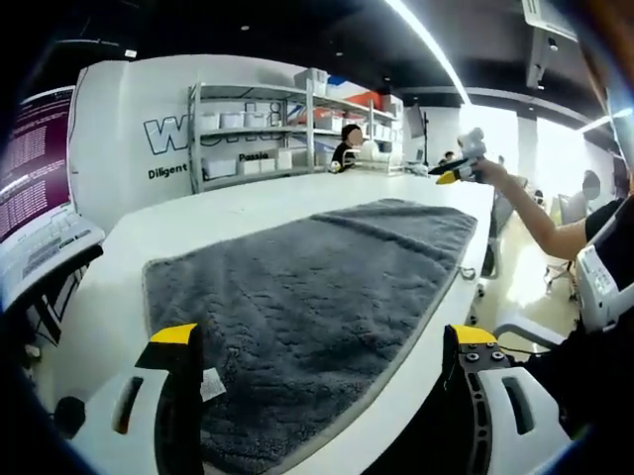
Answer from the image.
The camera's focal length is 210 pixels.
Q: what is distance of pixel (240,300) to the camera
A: roughly 20.6 cm
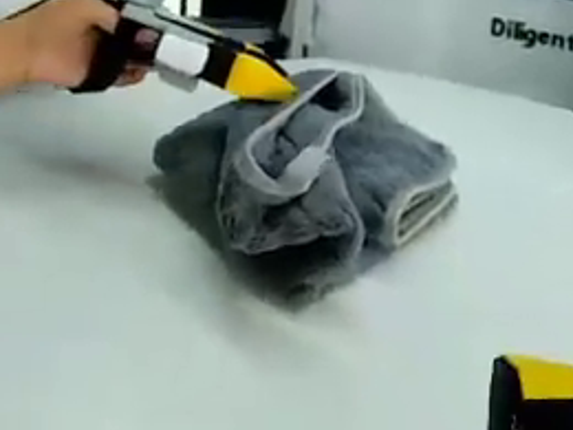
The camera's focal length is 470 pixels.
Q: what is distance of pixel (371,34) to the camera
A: roughly 259.3 cm
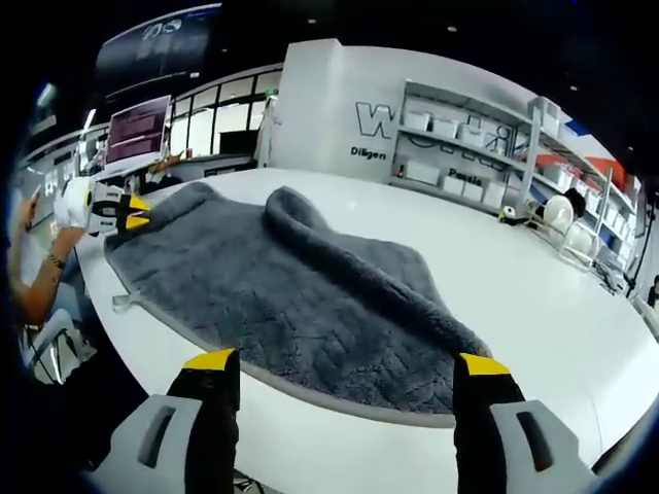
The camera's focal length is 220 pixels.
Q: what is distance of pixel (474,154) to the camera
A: roughly 210.2 cm
